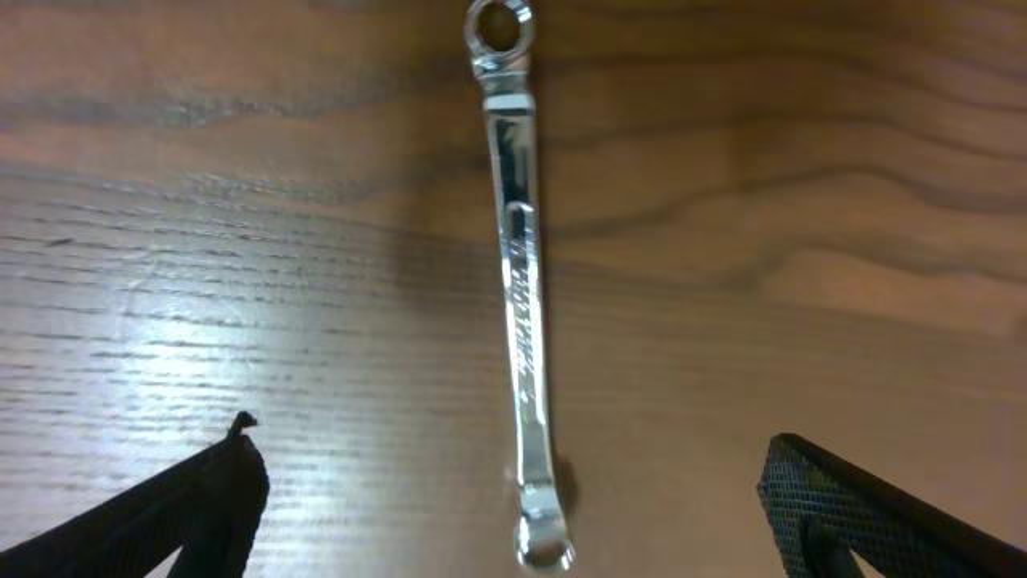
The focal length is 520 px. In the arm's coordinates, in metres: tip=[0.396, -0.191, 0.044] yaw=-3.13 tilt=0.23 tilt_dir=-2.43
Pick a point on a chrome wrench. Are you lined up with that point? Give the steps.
Chrome wrench: pixel (501, 66)
Going straight down, the gripper lands at: (473, 354)
Gap right in the picture ≈ 0.008 m
Gap up in the picture ≈ 0.076 m
Picture right, in the arm's axes = (cos(yaw), sin(yaw)) = (cos(-3.13), sin(-3.13)) = (-1.000, -0.012)
Picture up, in the arm's axes = (-sin(yaw), cos(yaw)) = (0.012, -1.000)
Move = gap right × picture right + gap up × picture up = 0.008 × (-1.000, -0.012) + 0.076 × (0.012, -1.000) = (-0.007, -0.076) m
Target = tip + move = (0.396, -0.191) + (-0.007, -0.076) = (0.389, -0.267) m
Length of the move = √((-0.007)² + (-0.076)²) = 0.076 m
Lined up (within 0.02 m)? 0.076 ≥ 0.02, so no
